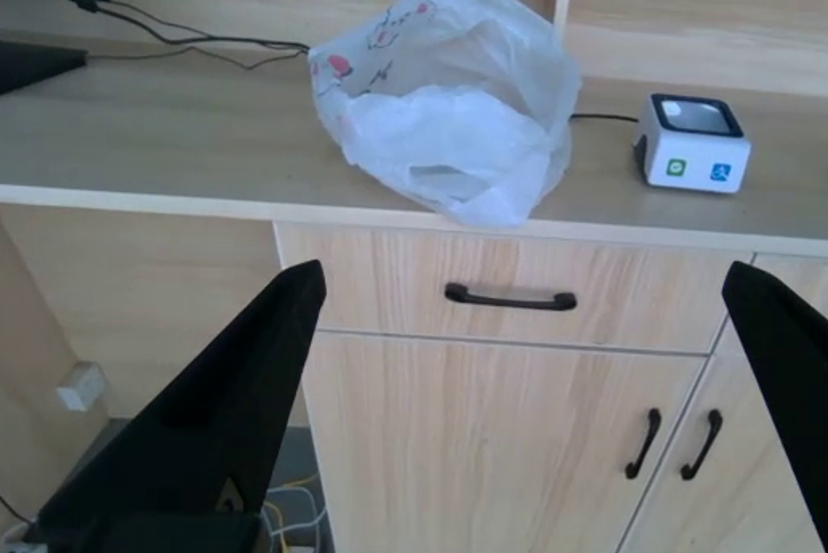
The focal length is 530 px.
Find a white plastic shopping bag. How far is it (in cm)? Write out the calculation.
Position in the image: (487, 151)
Endpoints: (319, 113), (570, 113)
Apparent size = 570 - 319 = 251 px
True size ≈ 21.9 cm
Distance from the camera = focal length * true size / apparent size = 530 * 21.9 / 251 = 46.2 cm
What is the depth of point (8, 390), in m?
1.074
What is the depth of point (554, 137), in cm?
47.2
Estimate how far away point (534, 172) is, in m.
0.443
